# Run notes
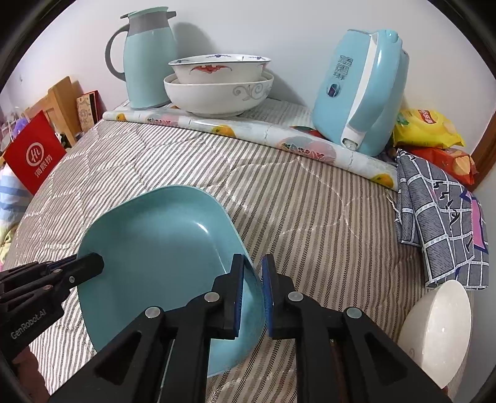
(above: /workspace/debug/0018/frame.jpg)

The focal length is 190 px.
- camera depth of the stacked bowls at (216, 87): 21.4cm
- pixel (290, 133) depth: 24.4cm
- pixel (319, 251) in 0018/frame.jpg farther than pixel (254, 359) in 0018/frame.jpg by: 5.8cm
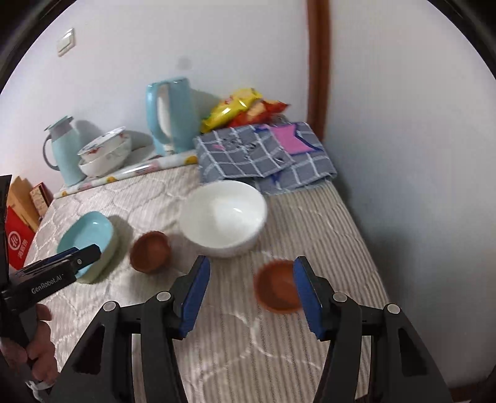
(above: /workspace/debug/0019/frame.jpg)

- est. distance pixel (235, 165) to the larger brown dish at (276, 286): 22.7cm
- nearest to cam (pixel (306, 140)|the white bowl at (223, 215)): The white bowl at (223, 215)
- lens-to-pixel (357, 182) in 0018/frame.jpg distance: 24.0cm
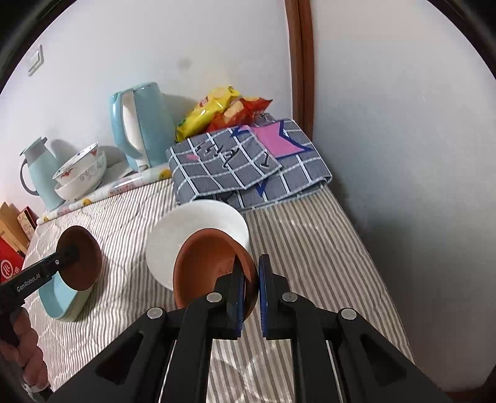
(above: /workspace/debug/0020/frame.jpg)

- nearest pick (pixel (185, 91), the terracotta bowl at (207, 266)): The terracotta bowl at (207, 266)
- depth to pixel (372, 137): 29.8cm
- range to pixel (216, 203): 23.5cm
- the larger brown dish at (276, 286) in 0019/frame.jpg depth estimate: 22.5cm
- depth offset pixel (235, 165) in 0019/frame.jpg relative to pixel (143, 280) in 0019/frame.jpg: 10.5cm
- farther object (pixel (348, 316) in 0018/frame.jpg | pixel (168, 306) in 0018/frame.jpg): Pixel (168, 306) in 0018/frame.jpg
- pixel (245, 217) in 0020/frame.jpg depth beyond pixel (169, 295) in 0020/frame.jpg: 7.7cm
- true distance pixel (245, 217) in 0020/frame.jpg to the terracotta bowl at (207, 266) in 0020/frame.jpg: 15.7cm
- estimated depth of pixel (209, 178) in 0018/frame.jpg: 22.7cm
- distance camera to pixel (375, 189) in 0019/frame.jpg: 37.8cm
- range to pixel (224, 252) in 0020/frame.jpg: 14.0cm
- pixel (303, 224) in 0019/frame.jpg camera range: 30.6cm
